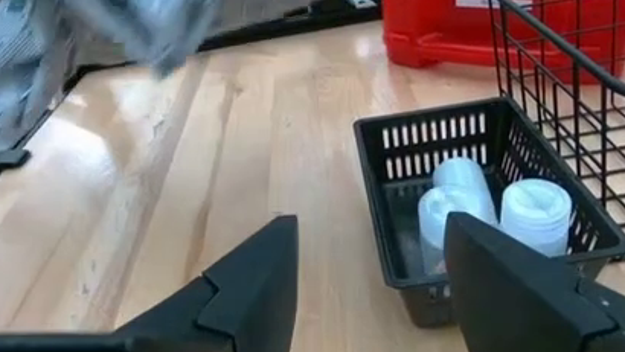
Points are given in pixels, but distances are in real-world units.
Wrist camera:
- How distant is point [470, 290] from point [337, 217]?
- 267 millimetres
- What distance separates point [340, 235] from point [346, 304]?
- 59 millimetres
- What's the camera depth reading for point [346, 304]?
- 295 millimetres
